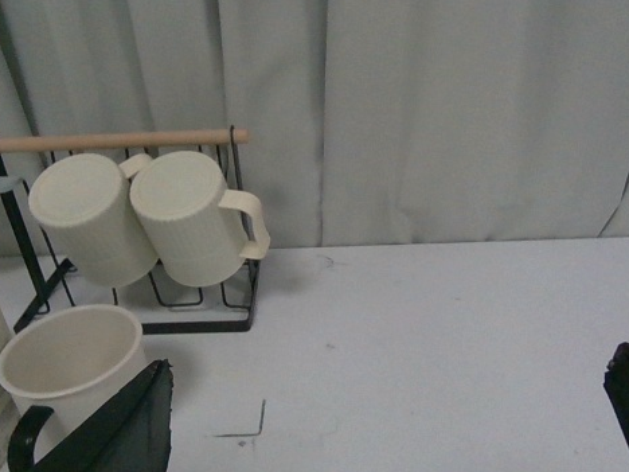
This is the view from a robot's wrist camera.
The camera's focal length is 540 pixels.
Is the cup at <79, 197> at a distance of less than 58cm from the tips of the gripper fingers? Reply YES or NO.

YES.

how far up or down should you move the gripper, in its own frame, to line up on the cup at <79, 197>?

10.9cm down.

